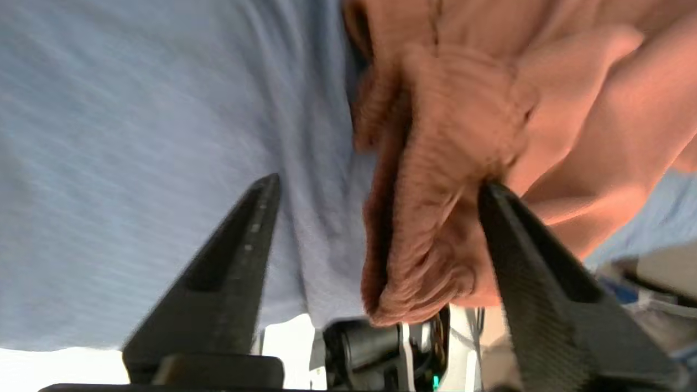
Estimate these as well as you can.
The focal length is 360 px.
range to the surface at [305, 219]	176 millimeters
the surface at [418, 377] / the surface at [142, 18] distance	831 millimeters
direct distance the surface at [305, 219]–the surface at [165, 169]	67 millimeters
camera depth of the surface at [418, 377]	787 millimeters
